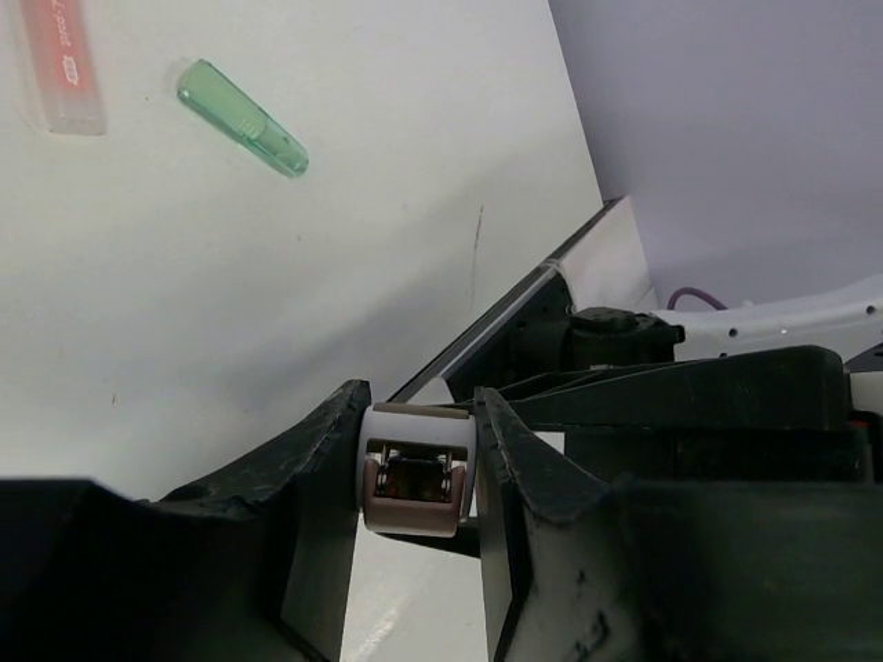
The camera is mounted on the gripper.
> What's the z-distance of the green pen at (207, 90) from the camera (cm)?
I'd say 30.0 centimeters.
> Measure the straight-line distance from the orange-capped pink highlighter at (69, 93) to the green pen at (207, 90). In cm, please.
Estimated: 6.8 centimeters.
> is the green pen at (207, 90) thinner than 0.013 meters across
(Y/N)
N
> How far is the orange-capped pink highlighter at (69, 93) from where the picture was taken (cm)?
25.5 centimeters, roughly.
